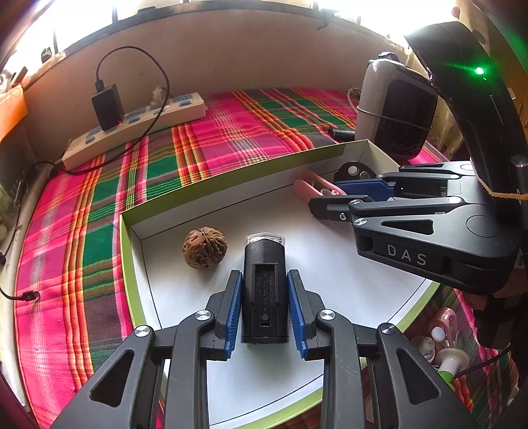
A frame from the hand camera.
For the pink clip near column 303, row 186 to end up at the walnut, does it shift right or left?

left

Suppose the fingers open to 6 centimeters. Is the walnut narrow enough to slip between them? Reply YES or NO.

YES

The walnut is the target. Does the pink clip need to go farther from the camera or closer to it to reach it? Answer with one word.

closer

